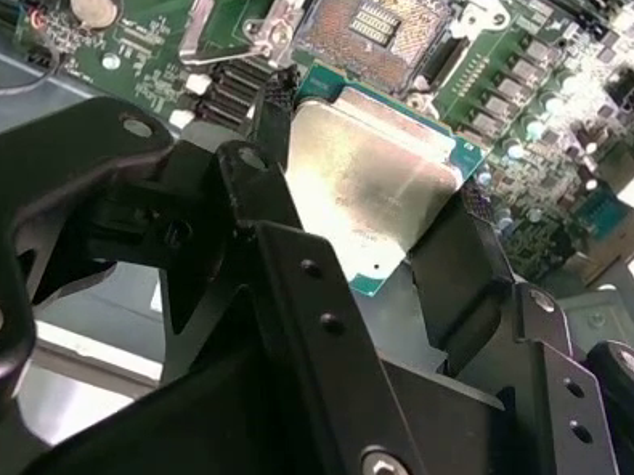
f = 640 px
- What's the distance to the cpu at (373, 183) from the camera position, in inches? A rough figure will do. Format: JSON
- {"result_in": 6}
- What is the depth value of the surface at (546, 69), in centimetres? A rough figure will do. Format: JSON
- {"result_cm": 29}
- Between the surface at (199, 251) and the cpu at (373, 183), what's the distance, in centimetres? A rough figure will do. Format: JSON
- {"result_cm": 5}
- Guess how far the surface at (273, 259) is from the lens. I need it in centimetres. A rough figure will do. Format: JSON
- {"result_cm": 9}
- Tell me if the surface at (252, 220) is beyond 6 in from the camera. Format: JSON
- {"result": false}
